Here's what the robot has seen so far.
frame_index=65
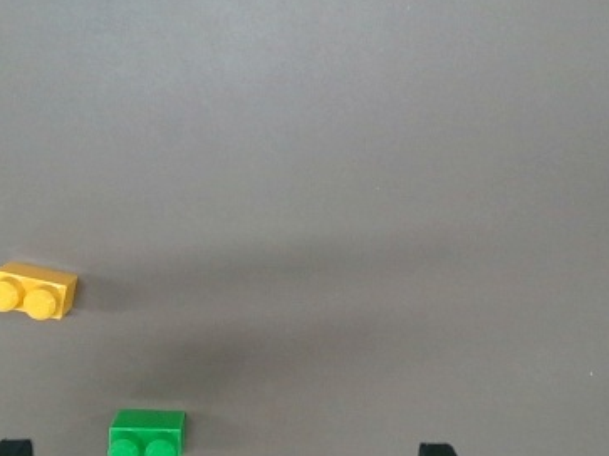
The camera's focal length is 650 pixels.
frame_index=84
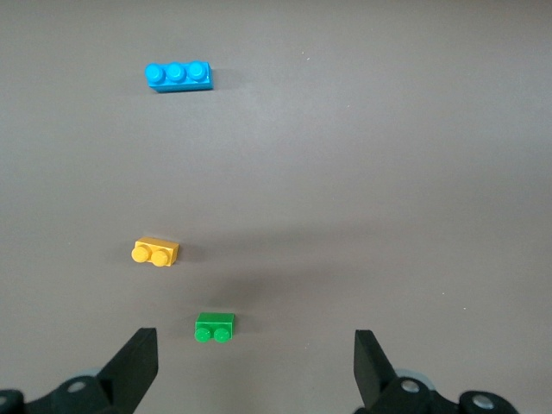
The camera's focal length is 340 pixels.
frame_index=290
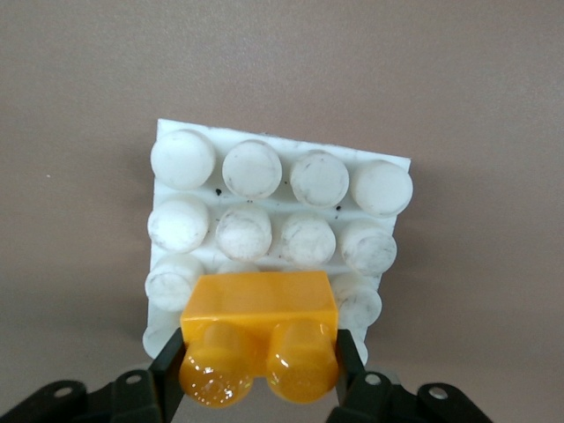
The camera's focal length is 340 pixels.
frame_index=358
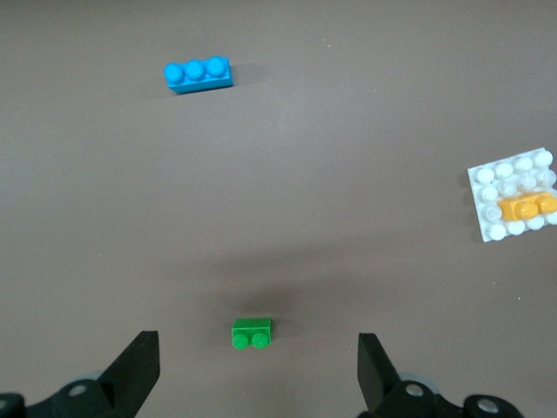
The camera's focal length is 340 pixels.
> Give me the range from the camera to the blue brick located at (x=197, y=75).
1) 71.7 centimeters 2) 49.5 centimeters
2)
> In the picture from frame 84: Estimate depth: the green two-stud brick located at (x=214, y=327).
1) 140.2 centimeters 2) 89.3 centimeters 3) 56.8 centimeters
3)
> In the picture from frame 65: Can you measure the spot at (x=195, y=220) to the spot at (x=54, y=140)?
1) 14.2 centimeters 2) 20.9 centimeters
1)
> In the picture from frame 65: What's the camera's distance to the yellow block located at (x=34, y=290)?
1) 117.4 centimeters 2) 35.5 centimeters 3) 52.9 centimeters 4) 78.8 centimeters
3)
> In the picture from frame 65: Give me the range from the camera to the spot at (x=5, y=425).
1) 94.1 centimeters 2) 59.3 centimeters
2)
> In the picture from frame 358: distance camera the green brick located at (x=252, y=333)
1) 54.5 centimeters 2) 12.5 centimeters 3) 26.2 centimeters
1)
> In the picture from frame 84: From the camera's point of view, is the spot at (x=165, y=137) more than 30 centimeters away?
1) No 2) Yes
2)
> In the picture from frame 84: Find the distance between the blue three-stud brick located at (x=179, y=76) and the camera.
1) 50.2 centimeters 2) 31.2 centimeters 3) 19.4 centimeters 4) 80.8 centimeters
1)
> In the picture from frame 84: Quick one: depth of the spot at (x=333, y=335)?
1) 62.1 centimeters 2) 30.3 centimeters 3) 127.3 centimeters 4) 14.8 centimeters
1)
